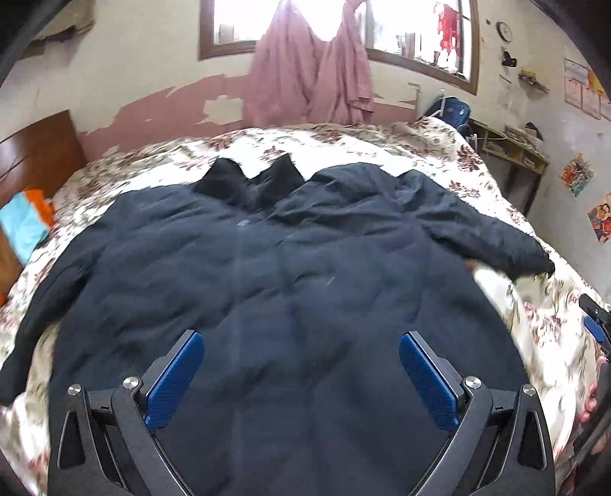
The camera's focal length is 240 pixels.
(1) Is a large dark navy padded jacket in the frame? Answer in JSON.
Solution: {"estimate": true}
(2) the depth at the point at [326, 280]? In millimetres, please. Answer in JSON.
Solution: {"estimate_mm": 237}
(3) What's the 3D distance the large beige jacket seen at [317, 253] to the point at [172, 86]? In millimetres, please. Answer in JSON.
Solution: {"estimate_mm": null}
